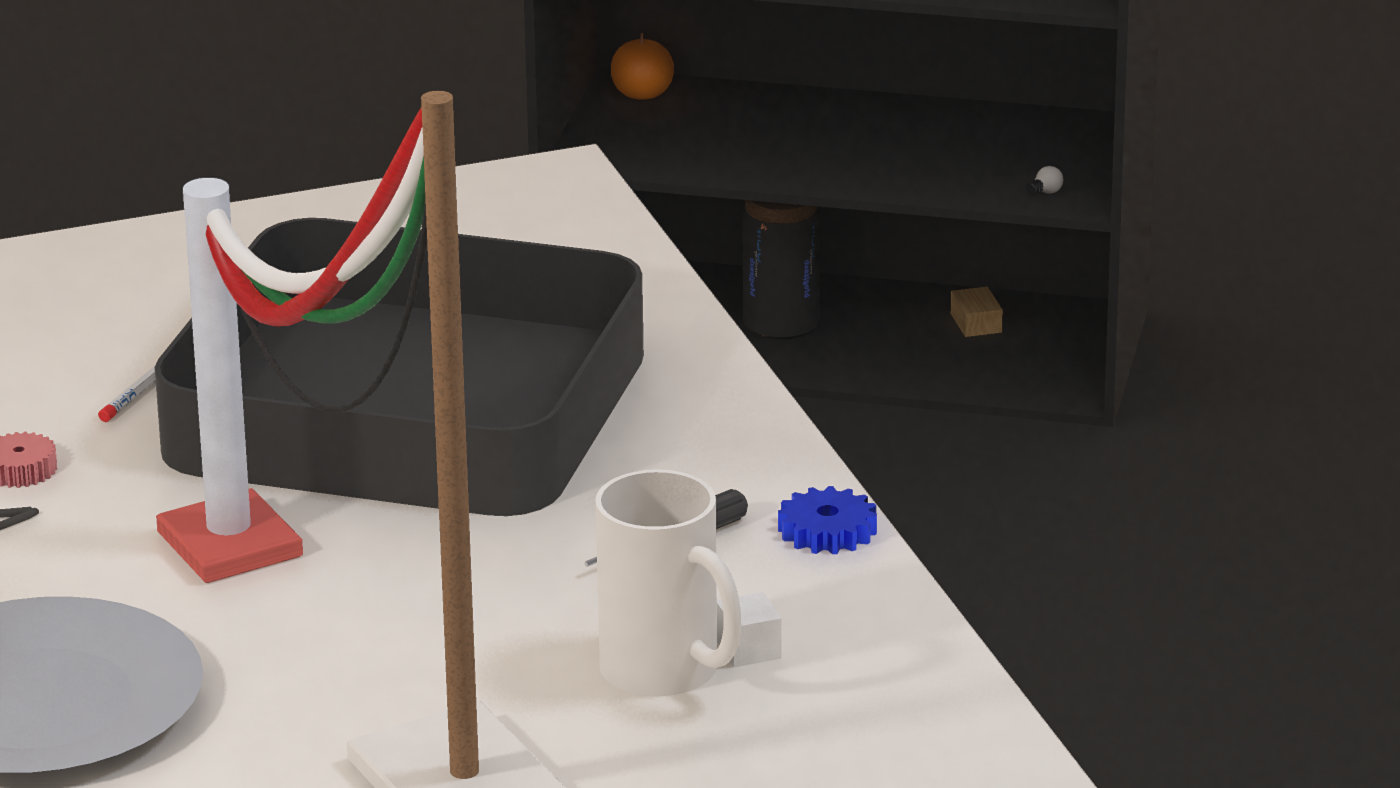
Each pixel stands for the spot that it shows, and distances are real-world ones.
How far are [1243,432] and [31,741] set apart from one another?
6.202ft

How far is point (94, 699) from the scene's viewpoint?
8.659ft

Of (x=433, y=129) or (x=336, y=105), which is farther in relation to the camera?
(x=336, y=105)

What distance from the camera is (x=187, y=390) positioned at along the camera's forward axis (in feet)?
9.330

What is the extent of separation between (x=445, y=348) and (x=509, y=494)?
1.343 ft

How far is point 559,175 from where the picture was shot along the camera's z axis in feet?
10.622

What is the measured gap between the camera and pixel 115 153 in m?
4.816

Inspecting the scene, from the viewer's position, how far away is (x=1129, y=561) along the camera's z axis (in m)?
4.072

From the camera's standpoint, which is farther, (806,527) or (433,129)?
(806,527)

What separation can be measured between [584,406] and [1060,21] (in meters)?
1.333

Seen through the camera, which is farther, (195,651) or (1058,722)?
(1058,722)

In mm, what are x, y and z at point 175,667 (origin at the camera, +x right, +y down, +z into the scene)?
(-298, 155, 2653)

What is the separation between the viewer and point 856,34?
4.414 meters

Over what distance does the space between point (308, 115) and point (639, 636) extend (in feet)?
7.666

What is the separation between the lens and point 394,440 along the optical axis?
2.818 metres

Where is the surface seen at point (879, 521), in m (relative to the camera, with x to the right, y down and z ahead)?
(0.108, 0.077, 2.814)

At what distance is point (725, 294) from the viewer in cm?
450.5
